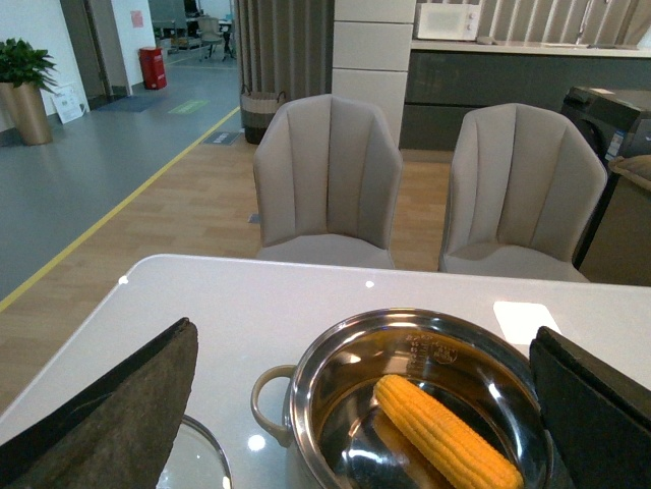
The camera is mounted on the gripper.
Query: Move the jaws to point at the corn seen at (442, 433): how far each way?
1. right 4.1 inches, down 10.7 inches
2. left 4.1 inches, down 10.7 inches
3. right 4.1 inches, up 10.7 inches
4. left 4.1 inches, up 10.7 inches
Result: 1
Query: Distance between end-effector fingertips and the pot seen at (303, 400)?
1. 11.2 inches
2. 7.1 inches
Result: 1
Query: How far away along the pointing direction is the corn seen at (442, 433) from the gripper fingertips?
1. 12.2 inches
2. 6.6 inches
Result: 2
